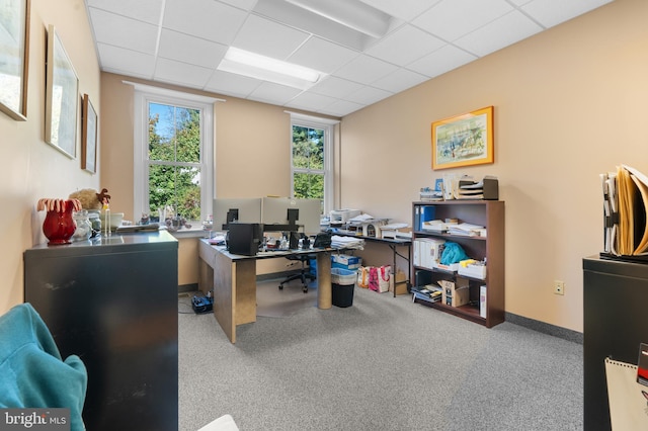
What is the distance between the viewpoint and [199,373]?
2.11 m

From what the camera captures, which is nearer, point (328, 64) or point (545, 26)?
point (545, 26)

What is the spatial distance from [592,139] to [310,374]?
2999 mm

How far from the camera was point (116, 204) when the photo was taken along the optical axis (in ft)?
12.1

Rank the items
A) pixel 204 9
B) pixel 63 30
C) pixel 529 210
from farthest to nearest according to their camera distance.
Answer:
1. pixel 529 210
2. pixel 204 9
3. pixel 63 30

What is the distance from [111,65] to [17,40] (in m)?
2.94

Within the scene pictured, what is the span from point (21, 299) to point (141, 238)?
0.50 m

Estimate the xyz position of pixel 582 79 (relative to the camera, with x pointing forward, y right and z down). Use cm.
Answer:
(255, 225, -118)

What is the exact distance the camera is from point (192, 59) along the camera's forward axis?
129 inches

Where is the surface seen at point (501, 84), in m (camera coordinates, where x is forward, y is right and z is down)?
(3.10, 1.87, -1.38)

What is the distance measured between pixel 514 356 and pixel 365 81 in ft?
11.3

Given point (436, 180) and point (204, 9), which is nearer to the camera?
point (204, 9)

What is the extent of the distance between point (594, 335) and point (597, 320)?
0.16 ft

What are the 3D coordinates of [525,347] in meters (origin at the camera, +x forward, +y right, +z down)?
(2.51, 1.72, 1.13)

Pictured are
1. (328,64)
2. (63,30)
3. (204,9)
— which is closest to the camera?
(63,30)

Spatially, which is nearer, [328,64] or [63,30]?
[63,30]

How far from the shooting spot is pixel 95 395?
3.81 feet

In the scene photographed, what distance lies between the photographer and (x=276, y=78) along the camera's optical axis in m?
3.89

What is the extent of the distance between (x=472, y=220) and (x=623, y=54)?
1.81 metres

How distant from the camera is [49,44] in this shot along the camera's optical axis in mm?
1385

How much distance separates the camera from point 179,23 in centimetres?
265

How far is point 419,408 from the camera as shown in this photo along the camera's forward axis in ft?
5.74

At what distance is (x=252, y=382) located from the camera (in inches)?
78.9
